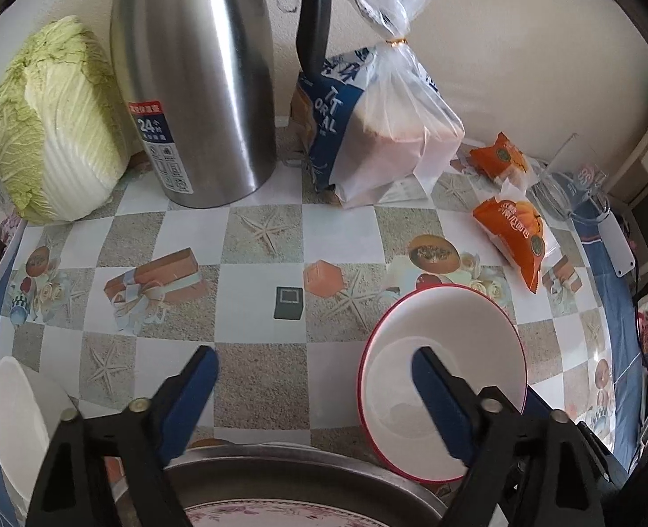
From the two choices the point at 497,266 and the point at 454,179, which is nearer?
the point at 497,266

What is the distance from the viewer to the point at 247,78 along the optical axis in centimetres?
15.1

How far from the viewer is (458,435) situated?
6.4 centimetres

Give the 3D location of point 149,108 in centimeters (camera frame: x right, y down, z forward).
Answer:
(-11.4, -10.5, 13.1)

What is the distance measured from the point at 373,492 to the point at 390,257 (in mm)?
171

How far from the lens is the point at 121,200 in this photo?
22.5 centimetres

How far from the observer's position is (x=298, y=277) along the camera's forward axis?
203 mm

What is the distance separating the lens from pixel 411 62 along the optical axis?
5.64 inches

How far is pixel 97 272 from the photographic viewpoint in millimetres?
185

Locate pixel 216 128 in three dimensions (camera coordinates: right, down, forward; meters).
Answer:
(-0.075, -0.097, 0.166)

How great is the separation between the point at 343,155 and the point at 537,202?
0.311 metres

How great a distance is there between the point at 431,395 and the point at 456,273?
160mm

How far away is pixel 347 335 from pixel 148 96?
216mm

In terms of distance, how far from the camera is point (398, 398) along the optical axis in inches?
6.70

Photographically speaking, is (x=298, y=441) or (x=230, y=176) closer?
(x=298, y=441)

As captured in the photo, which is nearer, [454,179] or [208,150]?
[208,150]

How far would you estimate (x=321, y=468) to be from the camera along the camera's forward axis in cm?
10.4

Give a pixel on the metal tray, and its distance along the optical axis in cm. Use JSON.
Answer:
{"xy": [296, 477], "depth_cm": 10.4}
